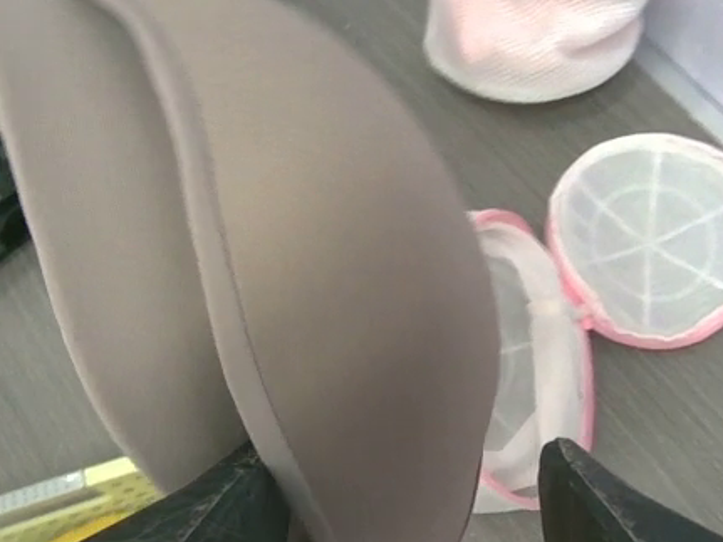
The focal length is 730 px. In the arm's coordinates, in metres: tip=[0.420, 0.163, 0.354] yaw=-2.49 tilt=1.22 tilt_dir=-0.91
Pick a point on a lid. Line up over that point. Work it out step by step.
Lid: at (660, 234)
Going straight down, the gripper lands at: (412, 452)
Error right in the picture ~ 0.160 m
Error up in the picture ~ 0.230 m
Picture right, in the arm's axes = (cos(yaw), sin(yaw)) = (cos(-2.49), sin(-2.49)) = (-0.795, -0.606)
Picture up, in the arm's axes = (-sin(yaw), cos(yaw)) = (0.606, -0.795)
Move = error right * picture right + error up * picture up = 0.160 * (-0.795, -0.606) + 0.230 * (0.606, -0.795) = (0.012, -0.280) m
New position = tip + move = (0.420, 0.163) + (0.012, -0.280) = (0.432, -0.117) m
Distance to move = sqrt(0.012**2 + (-0.280)**2) = 0.280 m
Lined up before the move (within 0.02 m)? 0.280 >= 0.02, so no
